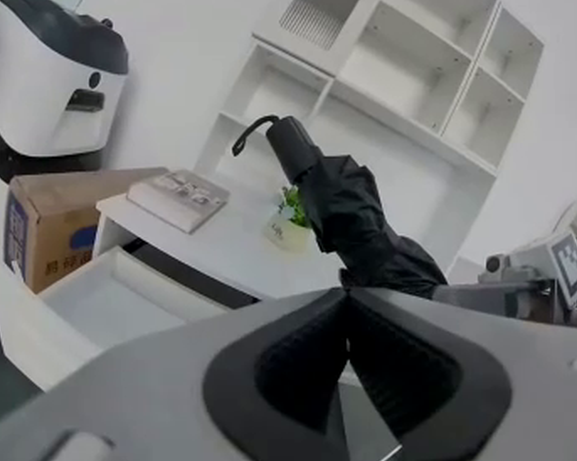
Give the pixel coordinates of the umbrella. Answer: (345,212)
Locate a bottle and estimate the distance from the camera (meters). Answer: not found
